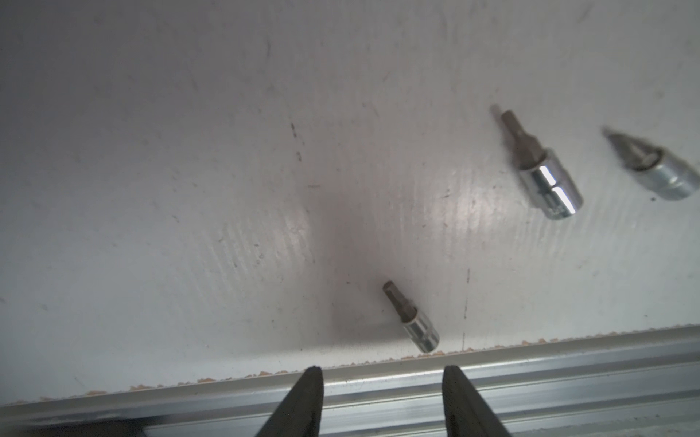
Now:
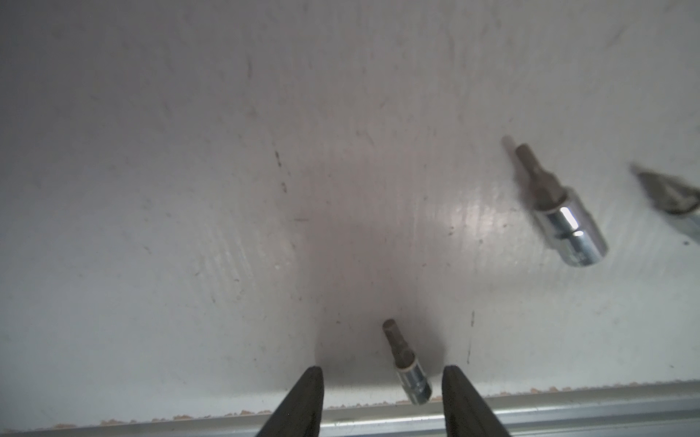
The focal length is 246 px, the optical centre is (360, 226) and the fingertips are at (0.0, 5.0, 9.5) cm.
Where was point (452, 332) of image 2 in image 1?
[450, 289]
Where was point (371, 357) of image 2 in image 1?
[378, 314]
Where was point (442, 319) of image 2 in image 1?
[441, 277]
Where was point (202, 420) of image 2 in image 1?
[224, 382]
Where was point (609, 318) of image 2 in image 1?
[589, 271]
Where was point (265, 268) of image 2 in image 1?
[282, 232]
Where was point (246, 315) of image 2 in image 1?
[265, 278]
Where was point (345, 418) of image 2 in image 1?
[355, 376]
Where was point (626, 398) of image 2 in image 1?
[607, 348]
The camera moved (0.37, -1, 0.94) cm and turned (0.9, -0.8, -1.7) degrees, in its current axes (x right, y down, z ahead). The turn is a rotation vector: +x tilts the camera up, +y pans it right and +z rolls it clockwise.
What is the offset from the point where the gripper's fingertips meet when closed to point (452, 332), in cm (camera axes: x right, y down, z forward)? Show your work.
Match in image 1: (450, 289)
Lens distortion: small
Corrected for the turn = (450, 289) rotated by (-0.9, 0.8, 1.7) degrees = (452, 296)
Shift in y = 296 − 332 = -36 px
Pixels from centre = 296 − 226 = 70 px
Depth = (focal length × move down − pixels from centre × move ahead) / shift = (246 × (-1) − 70 × 0.94) / (-36) = (-246 − 65.8) / (-36) = -311.8 / (-36) = 8.7 cm
Right of the camera ≈ 3.2 cm
Down from the camera ≈ 3.5 cm
Offset = (right, down, depth) − fingertips = (3.2, 3.5, 8.7) − (0.0, 5.0, 9.5) = (3.2, -1.5, -0.8) cm
Between the fingers? maybe
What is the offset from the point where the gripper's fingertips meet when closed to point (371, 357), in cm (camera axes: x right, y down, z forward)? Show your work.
Match in image 1: (378, 314)
Lens distortion: small
Corrected for the turn = (378, 314) rotated by (-0.9, 0.8, 1.7) degrees = (379, 319)
Shift in y = 319 − 357 = -38 px
Pixels from centre = 319 − 226 = 93 px
Depth = (focal length × move down − pixels from centre × move ahead) / shift = (246 × (-1) − 93 × 0.94) / (-38) = (-246 − 87.42) / (-38) = -333.42 / (-38) = 8.8 cm
Right of the camera ≈ 0.4 cm
Down from the camera ≈ 4.4 cm
Offset = (right, down, depth) − fingertips = (0.4, 4.4, 8.8) − (0.0, 5.0, 9.5) = (0.4, -0.6, -0.7) cm
Between the fingers? yes
